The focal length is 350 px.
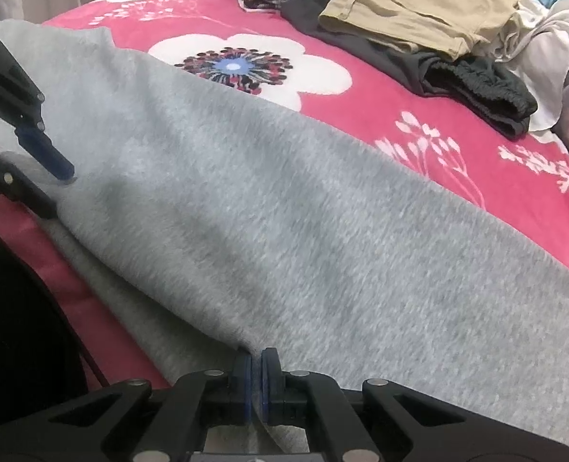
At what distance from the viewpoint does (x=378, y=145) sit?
0.29 meters

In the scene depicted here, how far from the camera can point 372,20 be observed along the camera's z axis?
1.342 ft

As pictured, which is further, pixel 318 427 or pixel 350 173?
pixel 350 173

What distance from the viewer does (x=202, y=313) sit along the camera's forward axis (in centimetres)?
17.2

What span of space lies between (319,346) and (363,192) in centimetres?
10.9

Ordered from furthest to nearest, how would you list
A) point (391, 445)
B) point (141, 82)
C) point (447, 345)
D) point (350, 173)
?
1. point (141, 82)
2. point (350, 173)
3. point (447, 345)
4. point (391, 445)

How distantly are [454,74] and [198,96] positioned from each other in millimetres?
289

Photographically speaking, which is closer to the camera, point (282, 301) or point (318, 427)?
point (318, 427)

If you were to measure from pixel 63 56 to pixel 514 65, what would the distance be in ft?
2.04

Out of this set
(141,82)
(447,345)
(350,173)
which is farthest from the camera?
(141,82)

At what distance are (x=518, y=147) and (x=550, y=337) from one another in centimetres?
23.6

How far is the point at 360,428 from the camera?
0.06 metres

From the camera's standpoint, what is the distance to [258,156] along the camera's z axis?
249 mm

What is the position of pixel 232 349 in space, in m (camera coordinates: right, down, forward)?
(-0.026, 0.059, 0.170)

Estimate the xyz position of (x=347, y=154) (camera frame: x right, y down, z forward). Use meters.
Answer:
(0.045, -0.055, 0.251)

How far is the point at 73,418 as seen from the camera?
60mm

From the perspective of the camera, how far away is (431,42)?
0.37 m

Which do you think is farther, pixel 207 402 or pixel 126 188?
pixel 126 188

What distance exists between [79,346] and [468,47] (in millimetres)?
505

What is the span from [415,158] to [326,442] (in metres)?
0.27

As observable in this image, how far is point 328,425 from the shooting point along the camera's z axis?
2.49 inches

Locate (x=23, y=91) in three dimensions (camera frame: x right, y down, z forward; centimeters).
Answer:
(-18.0, -10.4, 18.8)

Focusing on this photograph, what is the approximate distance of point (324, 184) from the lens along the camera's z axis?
234mm
